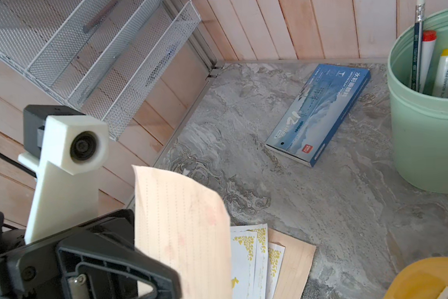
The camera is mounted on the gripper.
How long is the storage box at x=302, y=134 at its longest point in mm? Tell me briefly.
The length of the storage box at x=302, y=134 is about 191 millimeters.
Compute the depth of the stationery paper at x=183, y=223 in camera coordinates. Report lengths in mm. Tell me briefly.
The stationery paper at x=183, y=223 lies at roughly 141 millimeters from the camera.
